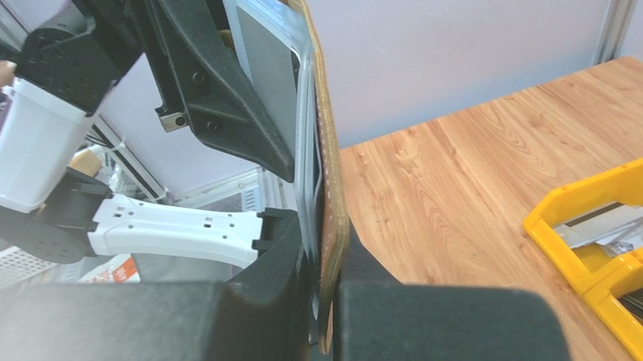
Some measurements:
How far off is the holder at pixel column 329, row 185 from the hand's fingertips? 6.7 cm.
